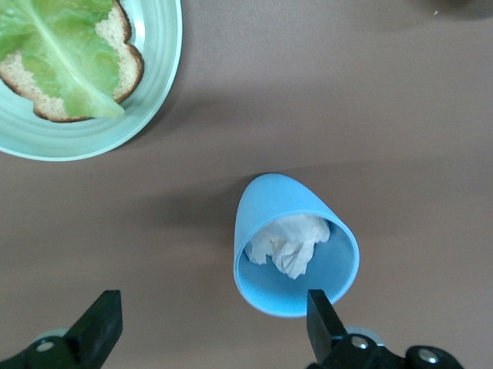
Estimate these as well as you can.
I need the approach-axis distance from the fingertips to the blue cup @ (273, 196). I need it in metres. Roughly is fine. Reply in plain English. In the gripper's forward direction, the gap from the tips to the blue cup @ (273, 196) measures 0.07 metres.
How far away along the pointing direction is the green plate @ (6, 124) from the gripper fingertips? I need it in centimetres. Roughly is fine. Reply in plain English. The approach-axis offset between the TCP and the green plate @ (6, 124) is 9 centimetres.
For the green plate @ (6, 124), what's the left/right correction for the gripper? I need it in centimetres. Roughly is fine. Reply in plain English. To line the gripper up with the green plate @ (6, 124), it needs to move 17 centimetres to the left.
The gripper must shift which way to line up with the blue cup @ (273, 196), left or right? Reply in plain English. Relative to the gripper, the blue cup @ (273, 196) is on the right.
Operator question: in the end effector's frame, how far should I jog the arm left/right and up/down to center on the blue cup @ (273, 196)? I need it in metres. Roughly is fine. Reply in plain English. The alignment correction needed for the blue cup @ (273, 196) in the gripper's own frame is 0.04 metres to the right and 0.04 metres up.
